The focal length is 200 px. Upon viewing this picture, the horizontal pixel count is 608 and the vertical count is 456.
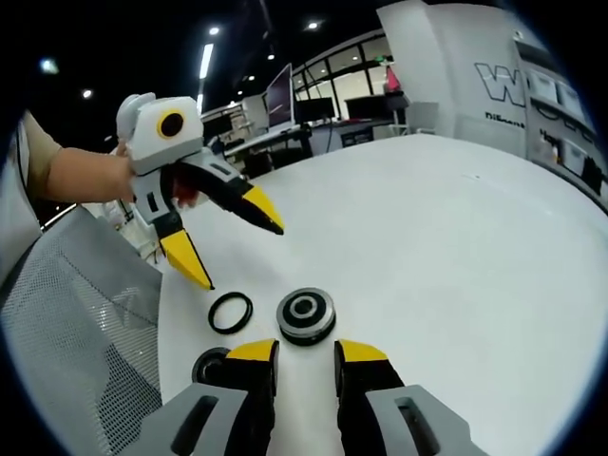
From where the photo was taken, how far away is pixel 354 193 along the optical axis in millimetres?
318

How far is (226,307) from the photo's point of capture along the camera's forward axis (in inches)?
6.93

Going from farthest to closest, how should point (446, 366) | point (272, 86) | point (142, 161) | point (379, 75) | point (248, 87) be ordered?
1. point (248, 87)
2. point (379, 75)
3. point (272, 86)
4. point (142, 161)
5. point (446, 366)

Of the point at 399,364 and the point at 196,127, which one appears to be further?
the point at 196,127

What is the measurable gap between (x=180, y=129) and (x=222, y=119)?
10.467 ft

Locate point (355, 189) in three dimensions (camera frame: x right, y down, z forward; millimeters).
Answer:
(84, -88, 330)

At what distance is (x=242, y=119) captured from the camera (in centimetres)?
370.1

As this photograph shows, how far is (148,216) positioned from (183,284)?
0.413 ft

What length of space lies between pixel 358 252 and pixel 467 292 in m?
0.12

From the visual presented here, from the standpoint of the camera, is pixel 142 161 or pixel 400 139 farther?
pixel 400 139

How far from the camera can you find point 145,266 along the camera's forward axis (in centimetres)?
24.1

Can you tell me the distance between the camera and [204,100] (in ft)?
10.01

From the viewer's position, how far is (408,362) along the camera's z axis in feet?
0.33

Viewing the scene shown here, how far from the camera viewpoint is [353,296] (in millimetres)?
158

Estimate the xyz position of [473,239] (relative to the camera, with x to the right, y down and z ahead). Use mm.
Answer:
(190, -1, 170)

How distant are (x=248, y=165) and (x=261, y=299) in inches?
124.37

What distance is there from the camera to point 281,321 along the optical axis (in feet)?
0.44
